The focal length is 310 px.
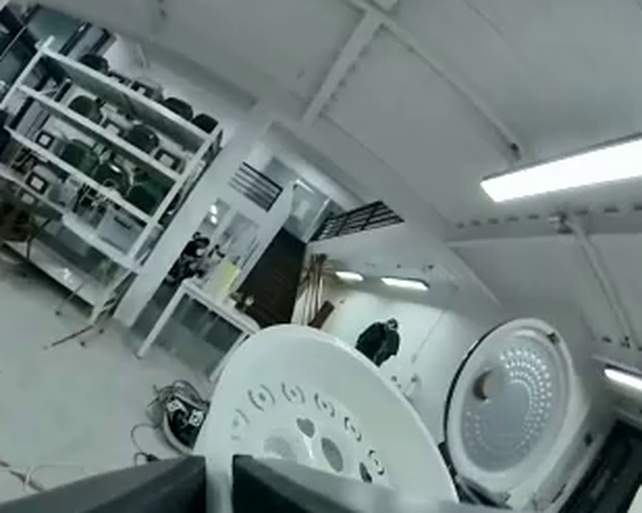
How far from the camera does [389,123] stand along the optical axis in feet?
9.359

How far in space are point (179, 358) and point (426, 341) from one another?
11.401 feet

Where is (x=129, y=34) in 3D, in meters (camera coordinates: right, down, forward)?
(-1.834, -2.537, 2.693)

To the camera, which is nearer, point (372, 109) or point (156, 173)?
point (156, 173)

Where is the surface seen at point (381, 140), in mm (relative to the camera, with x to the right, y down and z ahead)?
(606, -1116, 3134)

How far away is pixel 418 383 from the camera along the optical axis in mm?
4197

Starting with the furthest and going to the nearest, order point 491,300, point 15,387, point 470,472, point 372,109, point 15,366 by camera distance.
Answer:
point 491,300 > point 372,109 > point 15,366 > point 15,387 > point 470,472

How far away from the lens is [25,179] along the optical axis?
197.5 centimetres

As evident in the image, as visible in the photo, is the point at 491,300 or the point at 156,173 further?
the point at 491,300

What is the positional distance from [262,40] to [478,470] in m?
3.169

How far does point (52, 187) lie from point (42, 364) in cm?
180.5

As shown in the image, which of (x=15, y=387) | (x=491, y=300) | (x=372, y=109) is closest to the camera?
(x=15, y=387)

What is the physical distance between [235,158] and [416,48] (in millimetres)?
1835

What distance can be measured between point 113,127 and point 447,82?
8.878 feet

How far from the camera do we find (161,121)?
8.131ft

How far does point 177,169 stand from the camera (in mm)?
2512

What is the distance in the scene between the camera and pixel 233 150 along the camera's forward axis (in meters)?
2.985

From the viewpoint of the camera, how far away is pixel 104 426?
112.6 cm

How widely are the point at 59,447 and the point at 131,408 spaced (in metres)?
0.666

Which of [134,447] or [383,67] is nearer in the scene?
[134,447]

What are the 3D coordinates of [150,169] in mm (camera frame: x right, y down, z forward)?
(-1430, -820, 2461)

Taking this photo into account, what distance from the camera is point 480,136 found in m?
2.373

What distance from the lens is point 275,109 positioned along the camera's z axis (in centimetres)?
310.0
